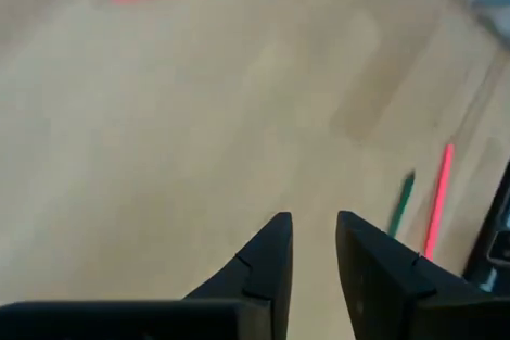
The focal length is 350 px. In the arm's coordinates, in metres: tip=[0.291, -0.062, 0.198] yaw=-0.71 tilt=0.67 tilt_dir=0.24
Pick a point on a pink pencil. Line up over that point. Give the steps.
Pink pencil: pixel (444, 176)
Where the gripper would land: (189, 233)
Gap right in the picture ≈ 0.285 m
Gap up in the picture ≈ 0.064 m
Picture right, in the arm's axes = (cos(yaw), sin(yaw)) = (cos(-0.71), sin(-0.71)) = (0.758, -0.652)
Picture up, in the arm's axes = (-sin(yaw), cos(yaw)) = (0.652, 0.758)
Move = gap right * picture right + gap up * picture up = 0.285 * (0.758, -0.652) + 0.064 * (0.652, 0.758) = (0.258, -0.137) m
New position = tip + move = (0.291, -0.062) + (0.258, -0.137) = (0.549, -0.199) m
Length of the move = sqrt(0.258^2 + (-0.137)^2) = 0.292 m
Lined up to begin with (within 0.02 m)? 0.292 >= 0.02, so no
